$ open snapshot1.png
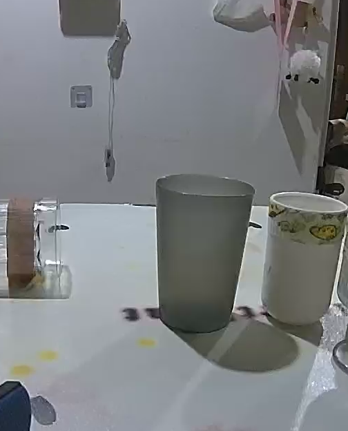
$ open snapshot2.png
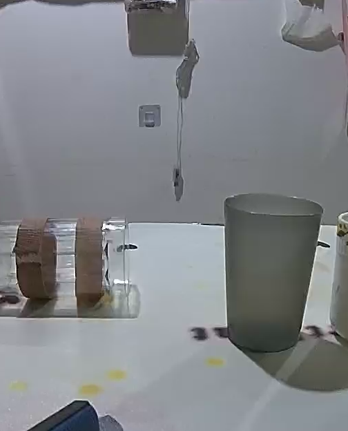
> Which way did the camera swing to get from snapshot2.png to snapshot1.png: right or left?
Right.
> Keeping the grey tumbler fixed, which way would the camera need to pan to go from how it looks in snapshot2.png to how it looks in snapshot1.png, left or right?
Right.
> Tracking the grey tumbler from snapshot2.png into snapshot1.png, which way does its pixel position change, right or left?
Left.
